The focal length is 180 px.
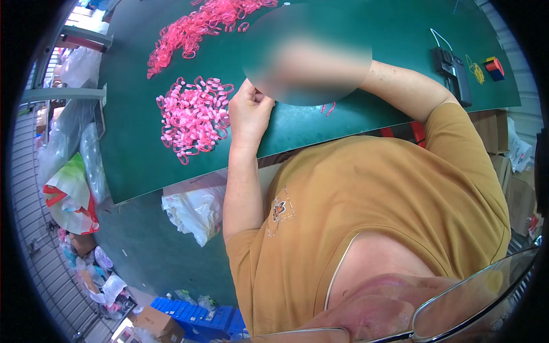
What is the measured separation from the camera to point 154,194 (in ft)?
4.345

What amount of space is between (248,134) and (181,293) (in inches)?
106.24

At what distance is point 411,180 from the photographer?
165 millimetres

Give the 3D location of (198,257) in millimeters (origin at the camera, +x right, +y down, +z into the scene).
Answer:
(-822, 835, 1454)

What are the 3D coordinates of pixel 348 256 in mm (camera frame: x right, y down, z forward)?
(74, 91, 168)

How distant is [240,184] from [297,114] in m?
0.177

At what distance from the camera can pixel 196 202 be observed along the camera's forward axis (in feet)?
2.634

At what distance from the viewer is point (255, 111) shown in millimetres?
275

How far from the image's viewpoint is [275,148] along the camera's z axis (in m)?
0.356

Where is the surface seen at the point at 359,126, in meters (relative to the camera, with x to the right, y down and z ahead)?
(0.161, -0.097, 0.329)

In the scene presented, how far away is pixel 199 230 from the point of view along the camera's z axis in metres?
0.722

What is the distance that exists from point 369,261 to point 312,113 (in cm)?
28.3

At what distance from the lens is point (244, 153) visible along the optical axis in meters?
0.298

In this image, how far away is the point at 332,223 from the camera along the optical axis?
0.202 metres

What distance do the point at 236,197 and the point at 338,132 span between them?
0.792 ft

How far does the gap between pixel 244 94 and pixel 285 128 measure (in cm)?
11.4

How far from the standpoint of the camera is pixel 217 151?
1.221 feet

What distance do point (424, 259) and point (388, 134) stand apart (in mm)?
975
